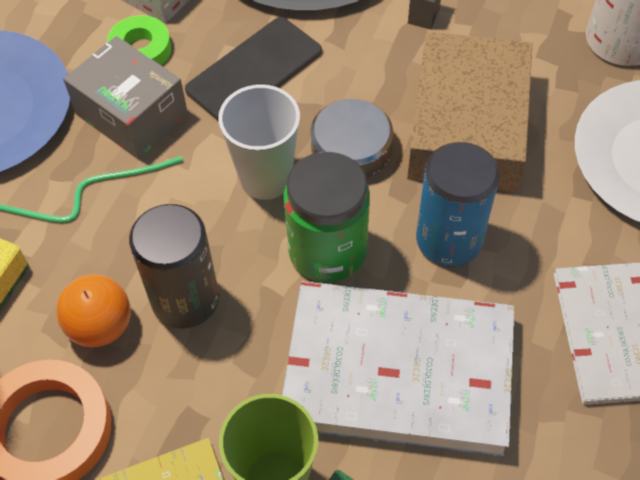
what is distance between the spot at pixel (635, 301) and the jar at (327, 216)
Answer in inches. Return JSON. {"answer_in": 12.2}
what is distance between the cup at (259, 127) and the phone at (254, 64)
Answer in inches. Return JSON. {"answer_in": 4.9}
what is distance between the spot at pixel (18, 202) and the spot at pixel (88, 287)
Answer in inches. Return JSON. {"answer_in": 6.9}
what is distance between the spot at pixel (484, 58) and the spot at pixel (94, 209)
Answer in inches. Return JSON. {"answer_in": 16.9}
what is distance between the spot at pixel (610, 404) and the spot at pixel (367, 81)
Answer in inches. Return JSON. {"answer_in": 16.9}
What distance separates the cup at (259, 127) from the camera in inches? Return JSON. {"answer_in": 38.7}
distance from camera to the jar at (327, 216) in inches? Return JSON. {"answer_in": 33.3}
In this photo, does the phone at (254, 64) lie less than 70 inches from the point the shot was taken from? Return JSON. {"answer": true}
